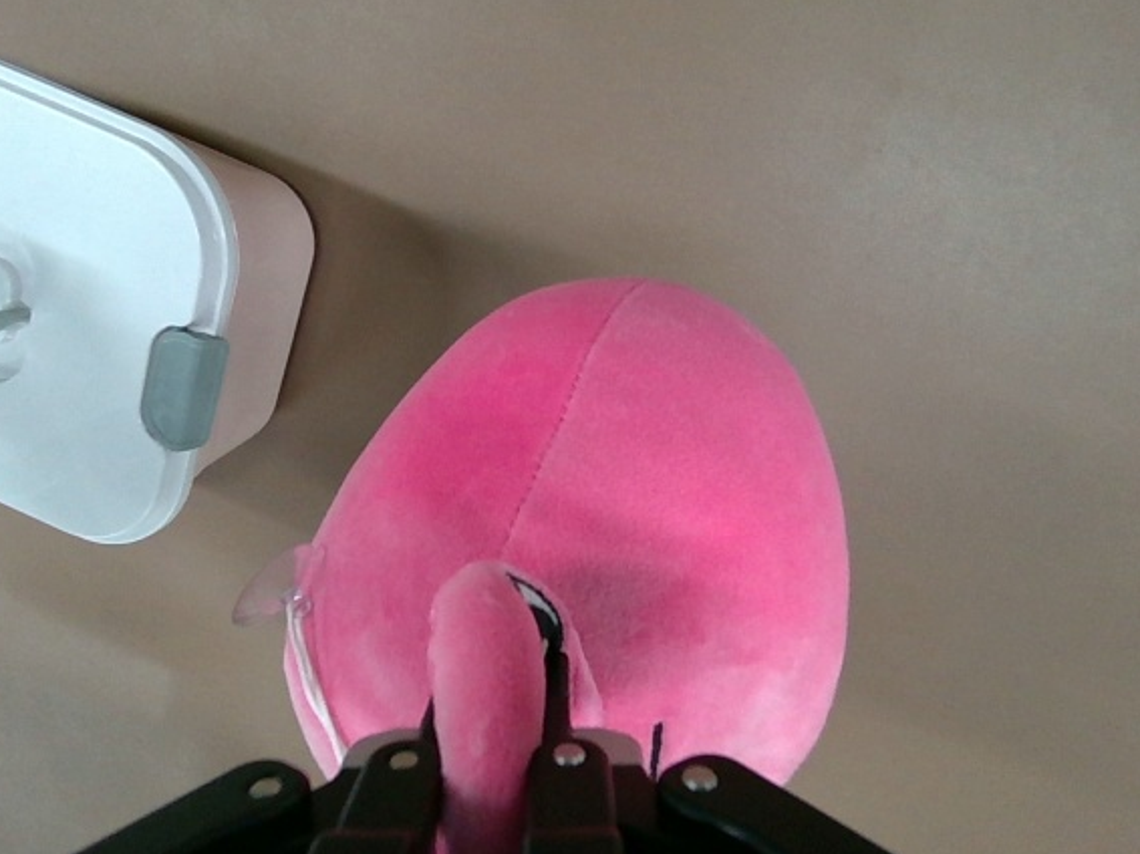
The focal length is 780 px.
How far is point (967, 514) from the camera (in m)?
0.482
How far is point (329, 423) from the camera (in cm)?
56.6
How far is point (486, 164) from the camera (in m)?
0.492
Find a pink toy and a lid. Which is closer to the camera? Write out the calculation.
Pink toy: pixel (613, 446), depth ≈ 19.2 cm
Lid: pixel (75, 246), depth ≈ 39.7 cm
Compare the depths: 19.2 < 39.7
Answer: pink toy
